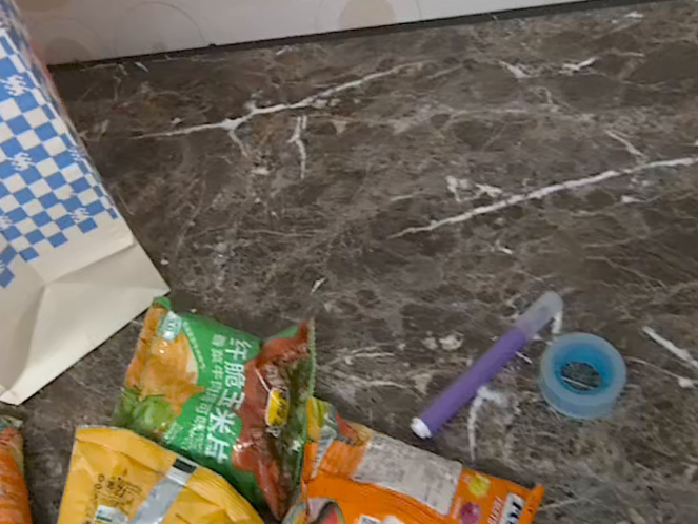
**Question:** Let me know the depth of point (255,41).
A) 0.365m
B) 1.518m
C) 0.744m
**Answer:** C

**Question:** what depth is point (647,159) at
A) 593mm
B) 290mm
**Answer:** A

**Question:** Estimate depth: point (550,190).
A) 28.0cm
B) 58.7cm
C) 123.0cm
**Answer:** B

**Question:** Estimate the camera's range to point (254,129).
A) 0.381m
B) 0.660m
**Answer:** B

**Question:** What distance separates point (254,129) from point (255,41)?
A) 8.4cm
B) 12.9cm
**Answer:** B

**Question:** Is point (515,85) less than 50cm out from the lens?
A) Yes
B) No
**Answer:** B

